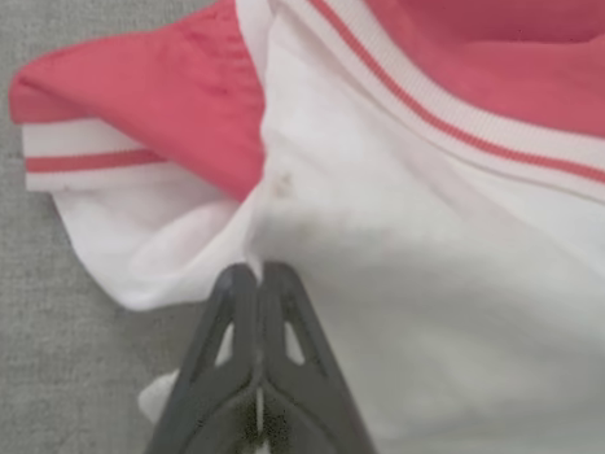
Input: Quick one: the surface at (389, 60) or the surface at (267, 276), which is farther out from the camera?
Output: The surface at (389, 60) is further.
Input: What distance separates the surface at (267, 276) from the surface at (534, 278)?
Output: The distance is about 0.049 metres.
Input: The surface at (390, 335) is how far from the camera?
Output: I'd estimate 0.118 metres.
